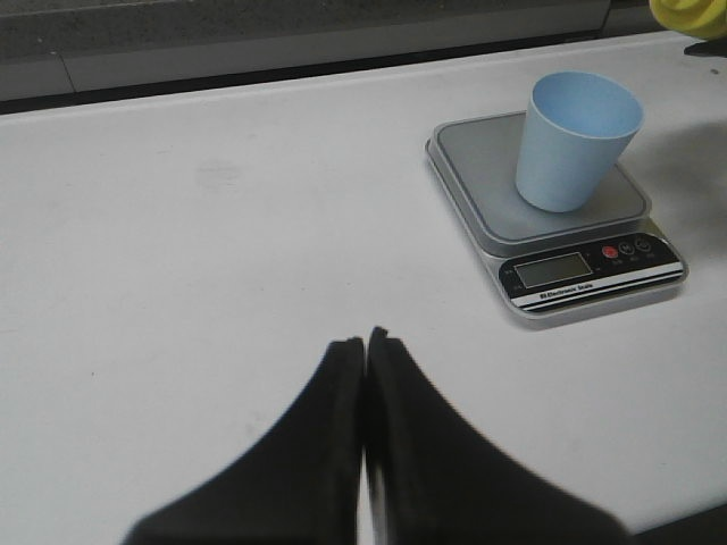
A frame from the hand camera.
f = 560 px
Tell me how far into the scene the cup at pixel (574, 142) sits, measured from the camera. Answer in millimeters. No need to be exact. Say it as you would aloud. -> three hundred sixty-six millimetres
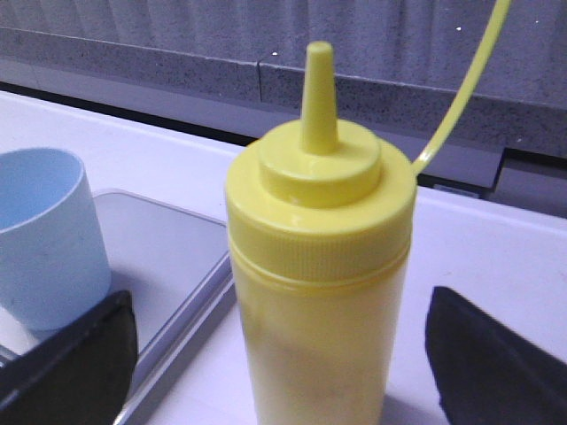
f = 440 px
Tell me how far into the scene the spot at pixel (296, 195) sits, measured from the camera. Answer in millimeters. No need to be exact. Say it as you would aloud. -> one hundred twenty-seven millimetres
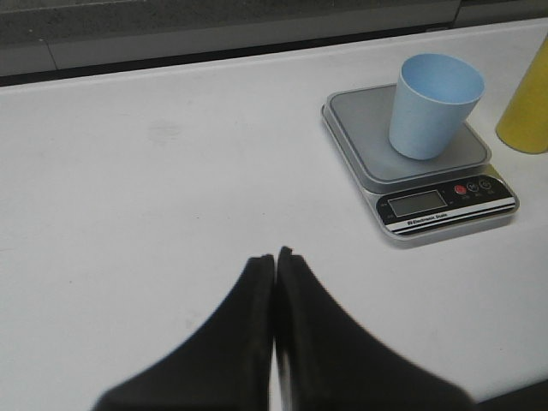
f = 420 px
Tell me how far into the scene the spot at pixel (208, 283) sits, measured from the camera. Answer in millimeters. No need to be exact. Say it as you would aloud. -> three hundred seventy-five millimetres
